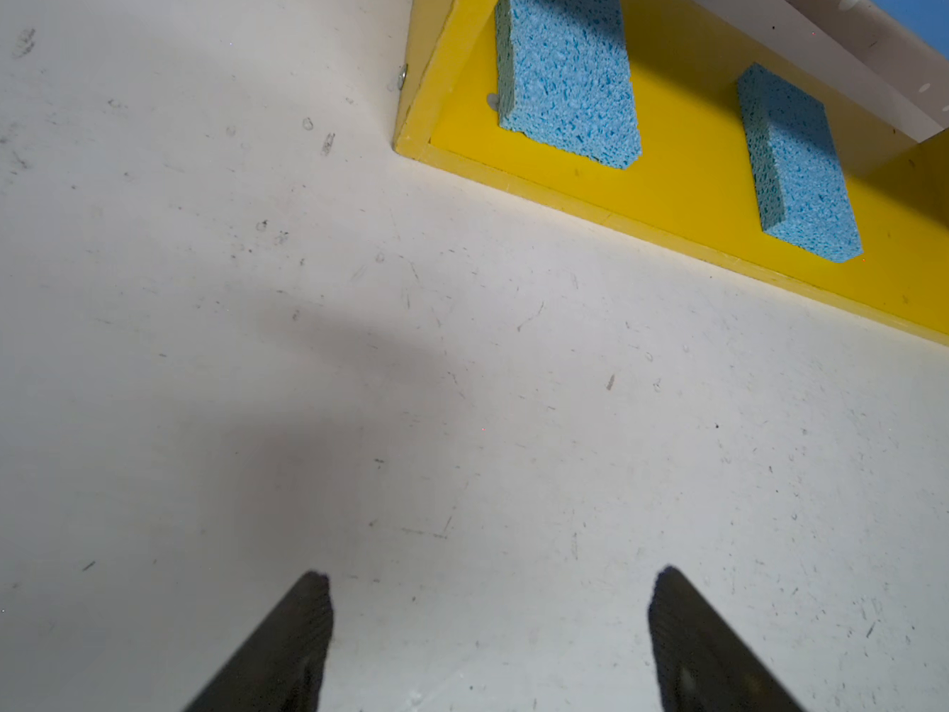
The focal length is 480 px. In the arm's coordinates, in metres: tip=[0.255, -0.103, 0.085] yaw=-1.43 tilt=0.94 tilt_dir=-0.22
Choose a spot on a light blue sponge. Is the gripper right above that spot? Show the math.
Light blue sponge: at (564, 80)
Where the gripper would land: (380, 567)
Offset right in the image: about 0.067 m
Offset up in the image: about 0.201 m
Image right, in the arm's axes = (cos(yaw), sin(yaw)) = (cos(-1.43), sin(-1.43)) = (0.140, -0.990)
Image up, in the arm's axes = (-sin(yaw), cos(yaw)) = (0.990, 0.140)
Move = offset right * image right + offset up * image up = 0.067 * (0.140, -0.990) + 0.201 * (0.990, 0.140) = (0.208, -0.038) m
New position = tip + move = (0.255, -0.103) + (0.208, -0.038) = (0.463, -0.141) m
Distance to move = sqrt(0.208^2 + (-0.038)^2) = 0.211 m
Lined up (within 0.02 m)? 0.211 >= 0.02, so no
